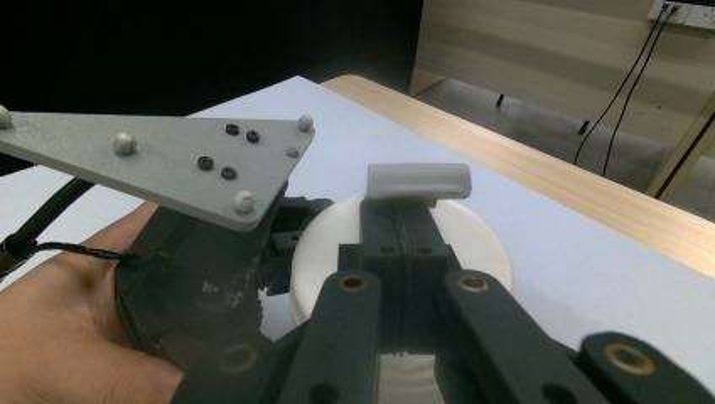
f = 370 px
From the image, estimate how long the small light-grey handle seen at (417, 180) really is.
28 mm
